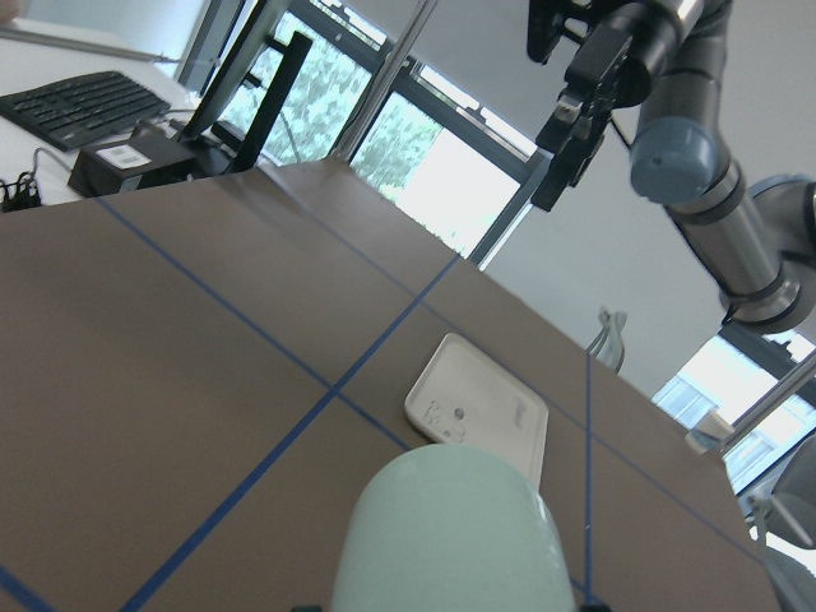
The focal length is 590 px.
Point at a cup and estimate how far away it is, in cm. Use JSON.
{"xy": [446, 536], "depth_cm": 14.9}
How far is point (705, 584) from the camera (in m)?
0.905
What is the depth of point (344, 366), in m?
0.798
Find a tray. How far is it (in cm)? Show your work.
Location: (478, 415)
Edge pixels: (420, 372), (543, 450)
Apparent span = √((543 - 420)² + (450 - 372)²) = 146 px
Actual span ≈ 23.4 cm
Distance = focal length × actual span / apparent span = 590 × 23.4 / 146 = 94.6 cm
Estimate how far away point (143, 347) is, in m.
0.611
